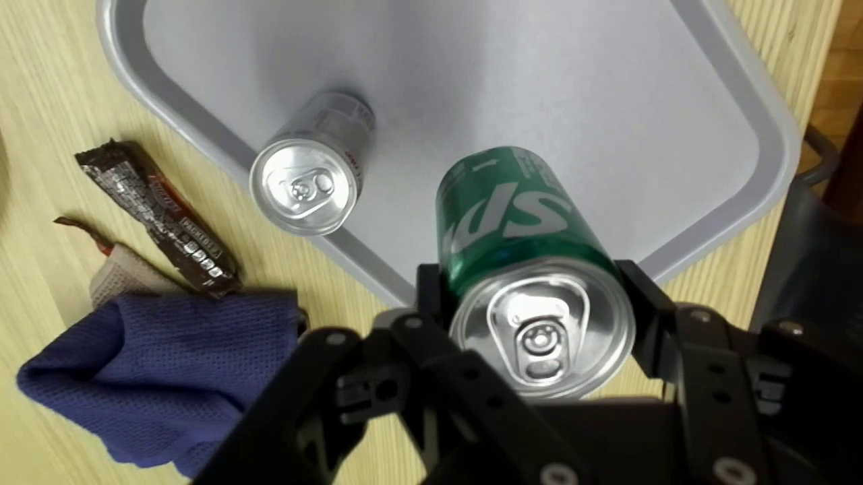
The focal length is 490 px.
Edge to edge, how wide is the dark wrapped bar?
3.3 cm.
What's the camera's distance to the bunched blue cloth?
36.6 cm.
